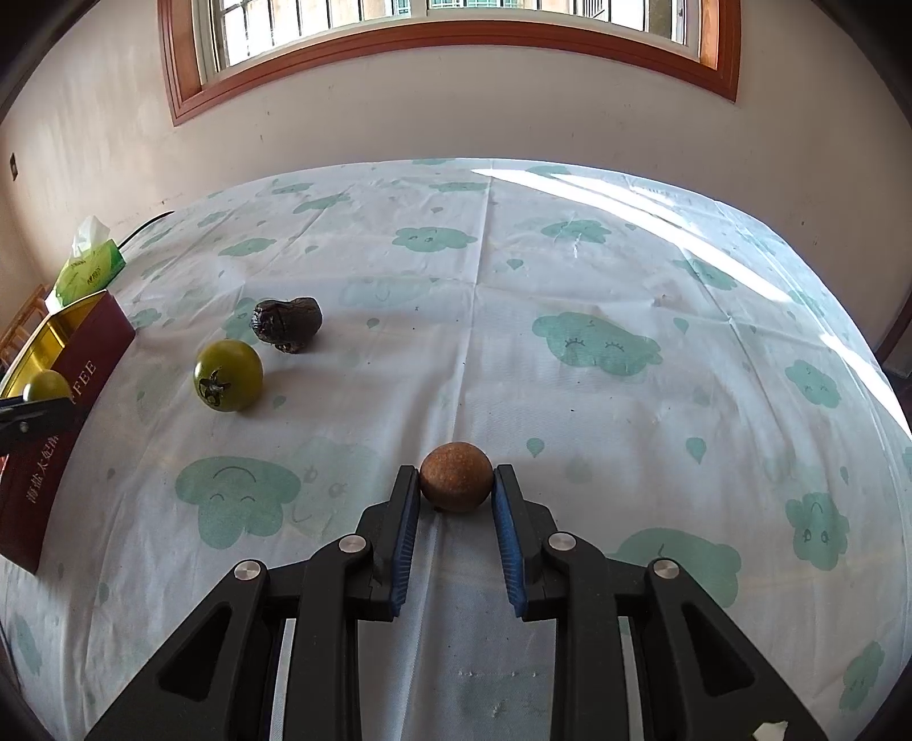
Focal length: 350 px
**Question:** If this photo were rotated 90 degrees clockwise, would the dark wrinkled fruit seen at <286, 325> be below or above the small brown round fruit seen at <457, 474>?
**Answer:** Above

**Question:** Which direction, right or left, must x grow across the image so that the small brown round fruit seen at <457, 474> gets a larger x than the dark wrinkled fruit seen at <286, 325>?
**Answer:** Right

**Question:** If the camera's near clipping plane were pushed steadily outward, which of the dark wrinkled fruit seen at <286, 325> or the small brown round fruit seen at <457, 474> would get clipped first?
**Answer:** The small brown round fruit

